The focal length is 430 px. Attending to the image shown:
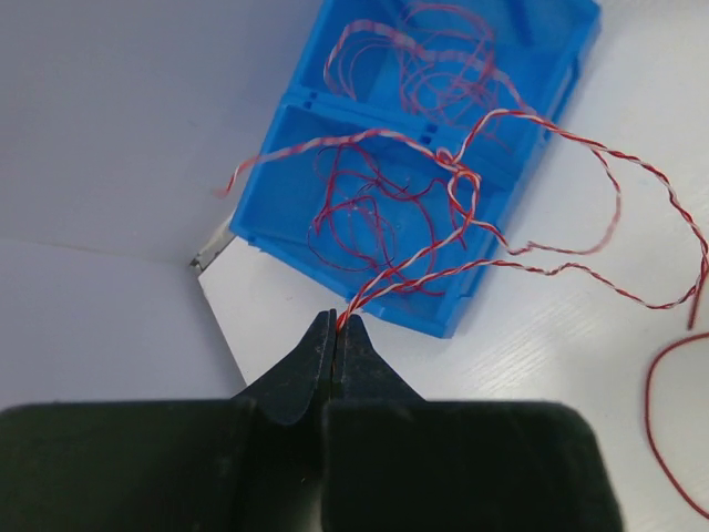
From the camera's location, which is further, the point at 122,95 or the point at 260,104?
the point at 260,104

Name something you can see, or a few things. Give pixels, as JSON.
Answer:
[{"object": "blue bin", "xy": [290, 238]}]

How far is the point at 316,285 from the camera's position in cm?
52.4

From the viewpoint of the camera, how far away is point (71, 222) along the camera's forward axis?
50.1 cm

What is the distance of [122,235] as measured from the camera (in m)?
0.558

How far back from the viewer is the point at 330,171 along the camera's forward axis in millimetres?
515

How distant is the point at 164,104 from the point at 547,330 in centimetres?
44.2

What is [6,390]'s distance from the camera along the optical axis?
372mm

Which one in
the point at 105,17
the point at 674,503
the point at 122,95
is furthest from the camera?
the point at 122,95

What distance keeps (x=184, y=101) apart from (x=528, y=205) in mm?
370

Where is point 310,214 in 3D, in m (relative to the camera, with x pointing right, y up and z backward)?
(-0.056, 0.070, -0.522)

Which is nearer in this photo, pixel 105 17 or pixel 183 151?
pixel 105 17

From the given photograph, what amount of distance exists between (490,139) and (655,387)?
265mm

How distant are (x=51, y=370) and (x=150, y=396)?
10.0 centimetres

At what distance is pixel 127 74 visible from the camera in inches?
16.07

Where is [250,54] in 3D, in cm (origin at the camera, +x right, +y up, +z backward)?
(-11.3, 23.1, -45.7)

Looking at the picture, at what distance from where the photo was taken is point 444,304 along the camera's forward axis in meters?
0.385

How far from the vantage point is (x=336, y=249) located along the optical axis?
0.508m
